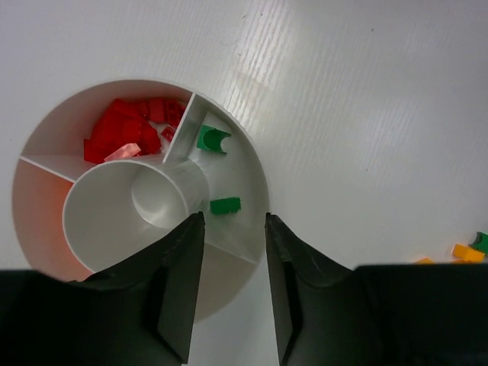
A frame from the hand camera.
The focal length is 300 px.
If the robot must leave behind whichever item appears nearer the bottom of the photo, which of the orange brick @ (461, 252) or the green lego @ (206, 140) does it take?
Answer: The green lego
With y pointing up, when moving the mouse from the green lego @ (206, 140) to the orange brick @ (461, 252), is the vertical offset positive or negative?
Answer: Negative
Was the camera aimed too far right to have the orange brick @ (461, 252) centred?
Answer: No
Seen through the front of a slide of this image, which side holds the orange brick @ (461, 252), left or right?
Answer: Right
